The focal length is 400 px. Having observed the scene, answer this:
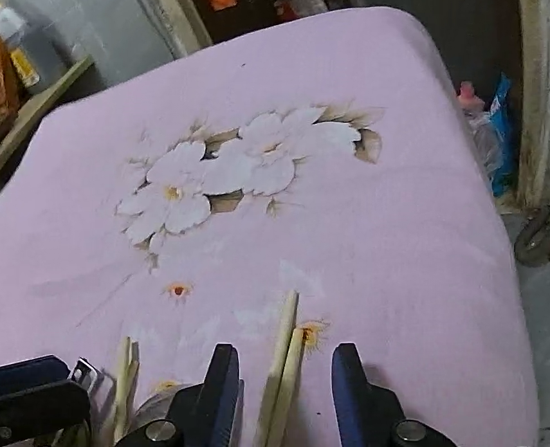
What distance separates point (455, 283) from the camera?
14.3cm

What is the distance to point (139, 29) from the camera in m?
0.729

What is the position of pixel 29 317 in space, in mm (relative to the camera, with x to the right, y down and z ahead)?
(-169, 61, 229)

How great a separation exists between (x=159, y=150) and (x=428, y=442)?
29.2 cm

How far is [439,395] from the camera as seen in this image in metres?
0.116

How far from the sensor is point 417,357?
12.8cm

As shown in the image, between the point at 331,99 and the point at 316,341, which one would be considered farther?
the point at 331,99

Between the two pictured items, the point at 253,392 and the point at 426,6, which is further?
the point at 426,6

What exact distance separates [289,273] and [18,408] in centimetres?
12.6

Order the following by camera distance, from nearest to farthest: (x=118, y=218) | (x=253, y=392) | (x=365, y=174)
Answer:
(x=253, y=392)
(x=365, y=174)
(x=118, y=218)

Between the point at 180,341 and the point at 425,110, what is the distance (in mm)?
190

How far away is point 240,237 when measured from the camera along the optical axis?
7.92 inches

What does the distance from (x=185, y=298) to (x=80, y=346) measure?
70 millimetres

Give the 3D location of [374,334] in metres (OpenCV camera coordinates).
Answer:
(0.037, 0.041, 0.140)

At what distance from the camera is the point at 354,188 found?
0.198 metres

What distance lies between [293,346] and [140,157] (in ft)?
0.754

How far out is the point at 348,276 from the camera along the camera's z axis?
0.162m

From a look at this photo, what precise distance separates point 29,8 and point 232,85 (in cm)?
71.8

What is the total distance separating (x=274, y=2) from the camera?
148.6cm

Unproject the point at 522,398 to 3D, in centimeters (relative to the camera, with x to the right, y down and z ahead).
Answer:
(8.7, 5.9, 10.8)

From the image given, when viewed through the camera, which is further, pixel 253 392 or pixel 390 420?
pixel 253 392

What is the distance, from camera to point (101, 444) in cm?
14.4

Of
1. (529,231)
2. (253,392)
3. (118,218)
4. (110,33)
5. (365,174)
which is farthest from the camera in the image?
(529,231)
